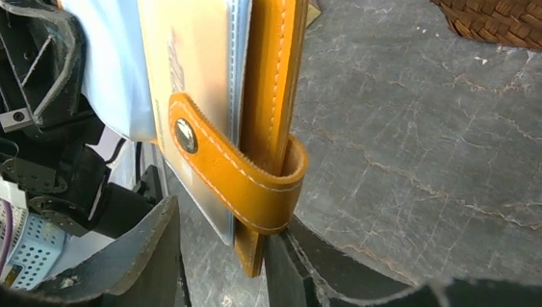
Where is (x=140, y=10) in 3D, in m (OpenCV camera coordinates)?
(-0.043, -0.047, 0.132)

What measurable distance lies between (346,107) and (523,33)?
0.129m

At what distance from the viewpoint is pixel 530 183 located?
0.668 feet

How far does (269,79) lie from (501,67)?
199mm

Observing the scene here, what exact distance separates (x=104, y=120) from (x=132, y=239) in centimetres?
10.7

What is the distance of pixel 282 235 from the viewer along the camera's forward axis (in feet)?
0.344

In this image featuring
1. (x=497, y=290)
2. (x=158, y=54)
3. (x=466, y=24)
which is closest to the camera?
(x=497, y=290)

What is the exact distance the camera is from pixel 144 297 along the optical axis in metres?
0.073

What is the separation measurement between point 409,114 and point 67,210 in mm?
340

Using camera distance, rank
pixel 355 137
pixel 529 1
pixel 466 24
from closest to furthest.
1. pixel 529 1
2. pixel 466 24
3. pixel 355 137

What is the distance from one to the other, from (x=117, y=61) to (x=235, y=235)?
0.262 ft

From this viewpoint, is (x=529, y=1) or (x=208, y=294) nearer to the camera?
(x=529, y=1)

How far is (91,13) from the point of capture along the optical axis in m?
0.154

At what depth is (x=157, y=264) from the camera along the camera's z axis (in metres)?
0.088

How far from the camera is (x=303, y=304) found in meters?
0.067

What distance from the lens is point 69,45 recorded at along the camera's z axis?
0.170m

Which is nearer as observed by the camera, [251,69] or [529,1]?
[251,69]

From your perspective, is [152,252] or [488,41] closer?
[152,252]

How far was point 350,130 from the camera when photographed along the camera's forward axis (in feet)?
1.023

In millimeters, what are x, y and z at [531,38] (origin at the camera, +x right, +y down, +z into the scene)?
(128, -57, 220)

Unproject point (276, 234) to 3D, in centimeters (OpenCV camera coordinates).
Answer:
(0.1, 2.0, 10.6)

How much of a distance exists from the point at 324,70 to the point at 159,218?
11.27 inches

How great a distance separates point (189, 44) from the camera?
0.356 feet
